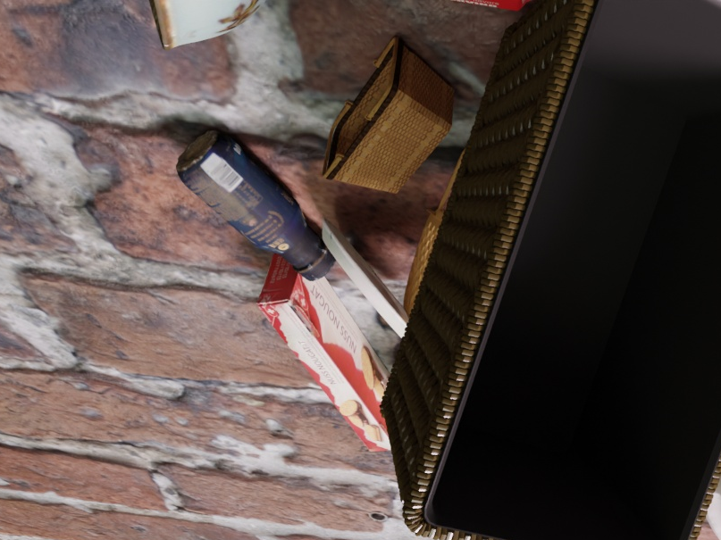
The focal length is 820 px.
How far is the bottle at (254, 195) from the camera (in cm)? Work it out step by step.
Edges: (190, 144), (329, 270)
Physical size: about 16.8 cm
Apparent size = sqrt((329 - 190)^2 + (270 - 144)^2) = 188 px
Depth = focal length * physical size / apparent size = 820 * 16.8 / 188 = 73.3 cm
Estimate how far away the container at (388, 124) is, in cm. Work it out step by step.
Edges: (416, 54), (328, 179)
Physical size: about 12.0 cm
Apparent size = sqrt((416 - 328)^2 + (179 - 54)^2) = 153 px
Depth = focal length * physical size / apparent size = 820 * 12.0 / 153 = 64.3 cm
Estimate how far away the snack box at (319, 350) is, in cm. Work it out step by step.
Edges: (265, 279), (390, 449)
Physical size: about 22.7 cm
Apparent size = sqrt((390 - 265)^2 + (449 - 279)^2) = 211 px
Depth = focal length * physical size / apparent size = 820 * 22.7 / 211 = 88.2 cm
